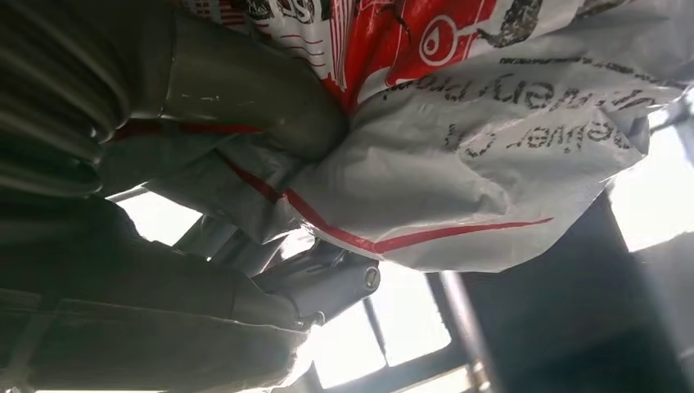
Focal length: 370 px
What depth does the camera see the spot at <497, 311> at?
It's about 26.8 cm away.
Range to the spot at <596, 291>?
The camera is 26.0 cm from the spot at <596, 291>.
How far away from the viewer does the spot at <544, 332> sit?
Depth: 26.3 cm.
Looking at this photo, what's the depth of the spot at <577, 357>?
About 25.9 cm from the camera.
At what distance from the camera does the spot at <513, 329> appear?
That's 26.6 cm.
